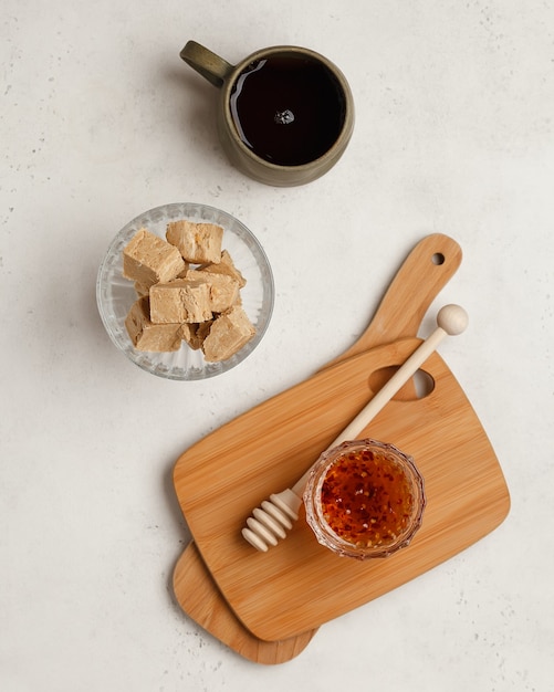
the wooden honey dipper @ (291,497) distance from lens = 64.2 centimeters
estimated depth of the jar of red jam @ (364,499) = 63.9 centimeters
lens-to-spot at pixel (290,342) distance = 67.6 centimeters
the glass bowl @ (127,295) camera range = 64.4 centimeters
